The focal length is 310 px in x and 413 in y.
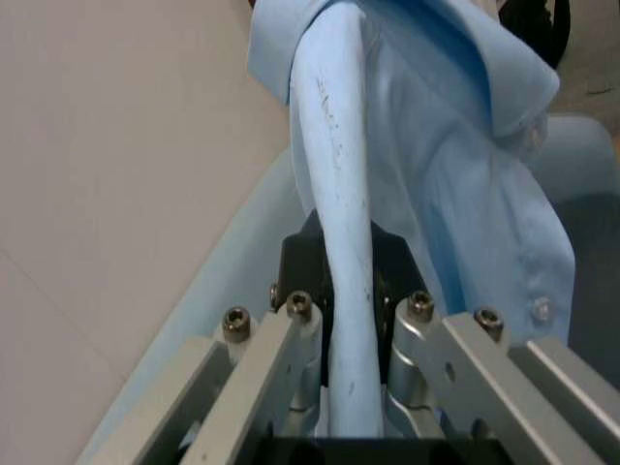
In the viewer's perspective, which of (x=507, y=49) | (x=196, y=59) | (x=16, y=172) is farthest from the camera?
(x=196, y=59)

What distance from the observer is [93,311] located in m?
0.507

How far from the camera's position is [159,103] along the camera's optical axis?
0.626m

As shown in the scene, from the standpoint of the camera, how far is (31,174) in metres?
0.456

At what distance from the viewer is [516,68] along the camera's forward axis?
15.4 centimetres

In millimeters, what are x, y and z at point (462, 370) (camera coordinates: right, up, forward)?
(38, -25, 76)

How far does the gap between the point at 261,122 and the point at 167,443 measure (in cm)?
81.4

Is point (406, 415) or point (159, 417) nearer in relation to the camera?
point (159, 417)

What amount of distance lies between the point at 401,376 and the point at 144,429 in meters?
0.073

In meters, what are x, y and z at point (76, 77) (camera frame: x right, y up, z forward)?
(-0.383, 0.194, 0.516)

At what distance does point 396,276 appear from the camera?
10.8 centimetres

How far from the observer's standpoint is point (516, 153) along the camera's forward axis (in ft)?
0.563

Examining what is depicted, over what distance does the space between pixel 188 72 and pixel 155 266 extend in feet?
1.100

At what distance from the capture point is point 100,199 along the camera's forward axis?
51.8 cm

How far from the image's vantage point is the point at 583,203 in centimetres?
63.6

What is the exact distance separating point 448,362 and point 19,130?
599mm

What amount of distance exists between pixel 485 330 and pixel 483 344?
1.3 centimetres

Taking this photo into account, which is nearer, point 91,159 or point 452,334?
point 452,334

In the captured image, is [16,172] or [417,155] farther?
[16,172]

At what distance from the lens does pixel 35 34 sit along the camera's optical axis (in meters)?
0.482

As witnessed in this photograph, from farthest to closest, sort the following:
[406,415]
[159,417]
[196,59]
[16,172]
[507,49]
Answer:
[196,59] > [16,172] > [507,49] > [406,415] > [159,417]

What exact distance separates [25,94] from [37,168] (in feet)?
0.272

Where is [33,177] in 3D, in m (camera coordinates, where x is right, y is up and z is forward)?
(-0.403, 0.062, 0.458)
